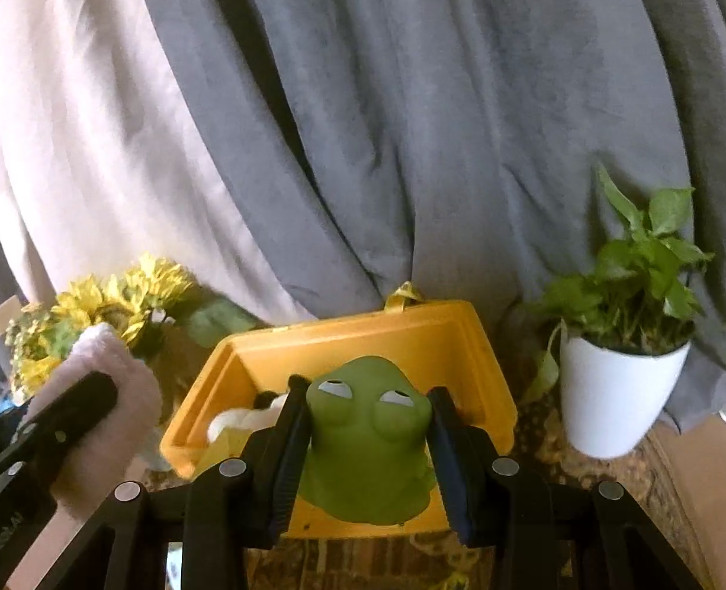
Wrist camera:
If you stretched a string from the spot located at [577, 464] straight to the surface at [289, 18], how long would it be? Answer: Around 54.3 centimeters, point to point.
What's the camera's distance to the green frog toy located at [371, 446]? Answer: Roughly 9.7 centimeters from the viewpoint.
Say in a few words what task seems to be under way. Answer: Moving toys into or out of a bin
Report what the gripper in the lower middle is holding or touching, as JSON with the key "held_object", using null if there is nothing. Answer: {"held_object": "green toy"}
What distance separates the open yellow bin located at [362, 333] from the green frog toy located at [371, 446]? Answer: Best guess: 30.4 centimeters.
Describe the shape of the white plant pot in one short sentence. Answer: The pot is round and tapers toward its base.
Say the depth of the open yellow bin located at [362, 333]. Answer: 40.0 centimeters, roughly.
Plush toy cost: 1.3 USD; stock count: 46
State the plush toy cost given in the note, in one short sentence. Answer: The plush toy costs 1.3 USD.
